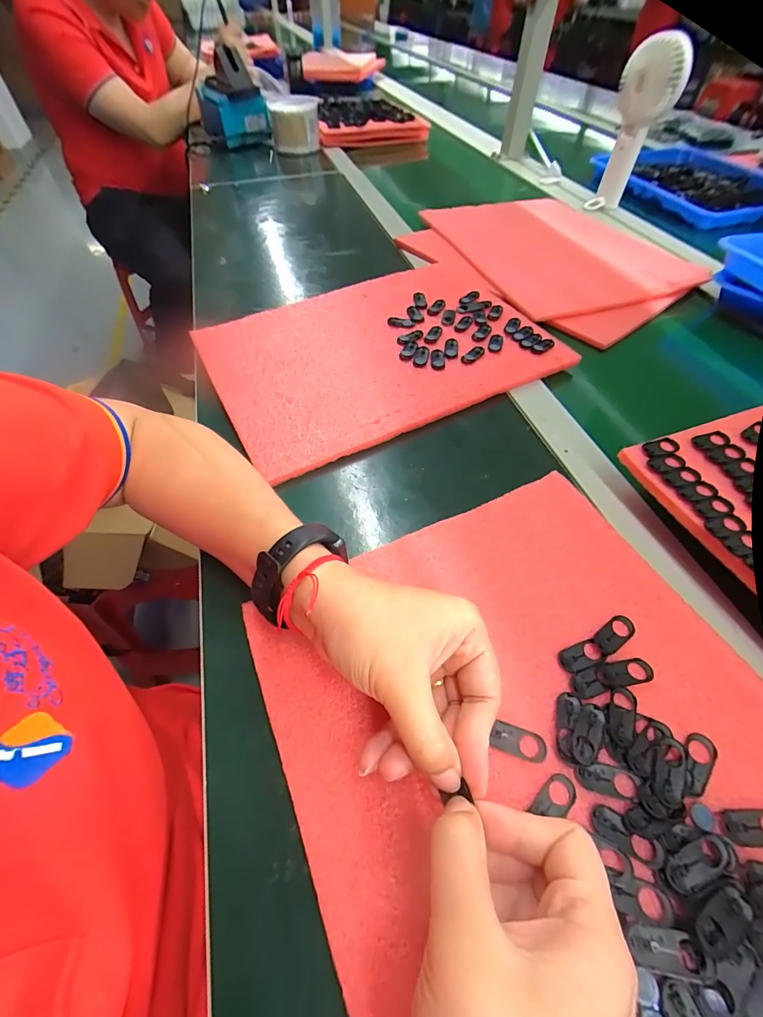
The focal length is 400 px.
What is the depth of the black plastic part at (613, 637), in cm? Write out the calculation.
Edge pixels: (598, 649), (630, 620)
Real span: about 2.7 cm
Span in the image = sqrt((630 - 598)^2 + (649 - 620)^2) = 43 px
Depth = focal length * real span / span in the image = 400 * 2.7 / 43 = 25.1 cm
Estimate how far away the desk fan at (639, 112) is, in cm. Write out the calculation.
Edge pixels: (678, 30), (588, 211)
Real span: about 31.4 cm
Span in the image = sqrt((678 - 588)^2 + (211 - 30)^2) = 202 px
Depth = focal length * real span / span in the image = 400 * 31.4 / 202 = 62.2 cm
